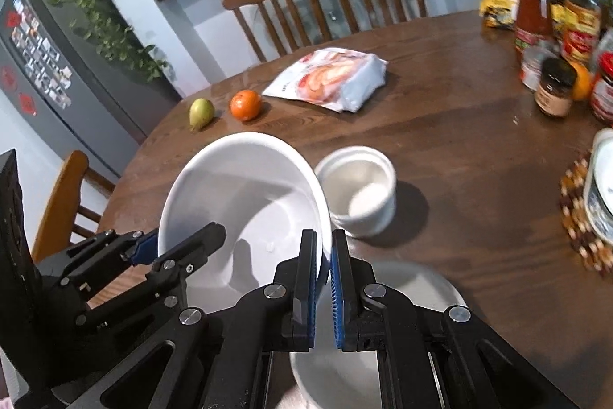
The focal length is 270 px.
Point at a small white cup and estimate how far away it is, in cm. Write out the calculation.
Position in the image: (357, 178)
Edges: (346, 147), (376, 234)
Span in the image = sqrt((376 - 346)**2 + (234 - 147)**2) = 92 px
Physical span ~ 9.6 cm
Depth = focal length * physical span / span in the image = 270 * 9.6 / 92 = 28.2 cm
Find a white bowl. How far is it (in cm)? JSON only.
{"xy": [250, 184], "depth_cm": 16.0}
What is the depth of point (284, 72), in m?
0.55
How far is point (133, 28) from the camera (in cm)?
108.3
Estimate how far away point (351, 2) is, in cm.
113.1
